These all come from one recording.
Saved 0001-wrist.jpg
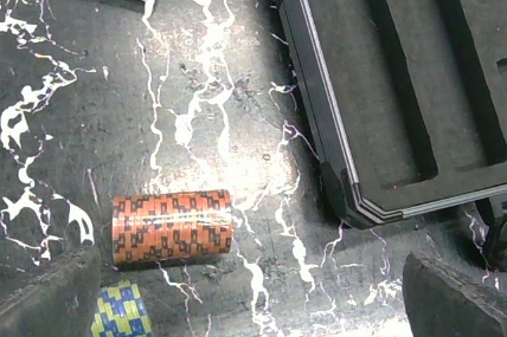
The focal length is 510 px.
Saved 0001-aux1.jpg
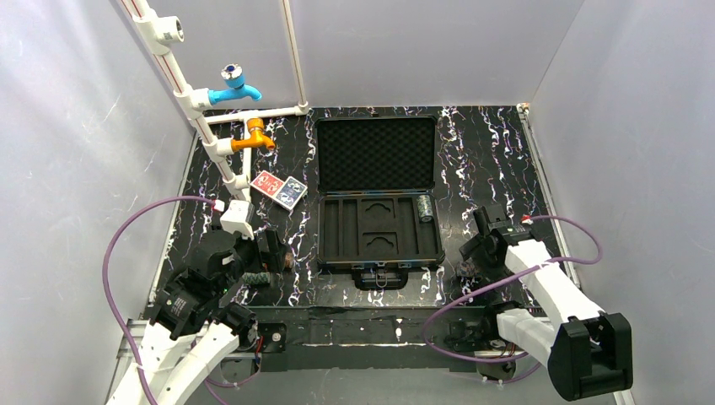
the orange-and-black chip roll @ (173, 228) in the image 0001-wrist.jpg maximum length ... 6.7cm
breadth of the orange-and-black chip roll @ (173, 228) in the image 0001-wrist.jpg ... 3.9cm
